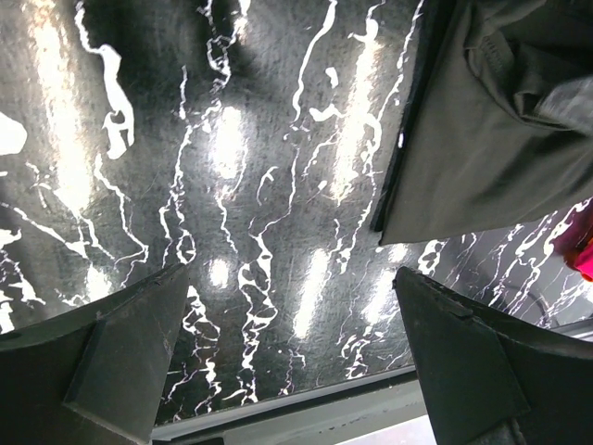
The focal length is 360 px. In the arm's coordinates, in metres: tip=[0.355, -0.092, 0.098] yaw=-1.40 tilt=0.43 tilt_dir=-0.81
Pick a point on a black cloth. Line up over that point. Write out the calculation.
Black cloth: at (497, 153)
Going straight down, the gripper lands at: (242, 177)
Offset right in the image ≈ 0.175 m
Offset up in the image ≈ -0.001 m
Image right, in the arm's axes = (cos(yaw), sin(yaw)) = (cos(-1.40), sin(-1.40)) = (0.170, -0.985)
Image up, in the arm's axes = (-sin(yaw), cos(yaw)) = (0.985, 0.170)
Move = offset right · image right + offset up · image up = 0.175 · (0.170, -0.985) + (-0.001) · (0.985, 0.170) = (0.029, -0.173) m
Target = tip + move = (0.355, -0.092) + (0.029, -0.173) = (0.384, -0.265) m
Distance to move = √(0.029² + (-0.173)²) = 0.175 m
Lined up before the move (within 0.02 m)? 0.175 ≥ 0.02, so no
